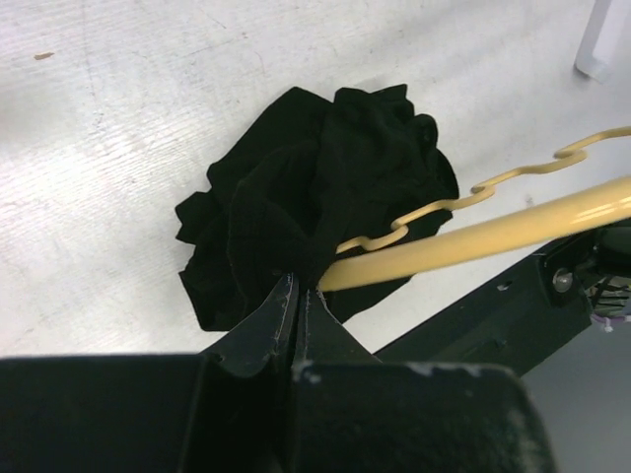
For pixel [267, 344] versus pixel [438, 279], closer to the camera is pixel [267, 344].
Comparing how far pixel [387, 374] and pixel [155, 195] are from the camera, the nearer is pixel [387, 374].
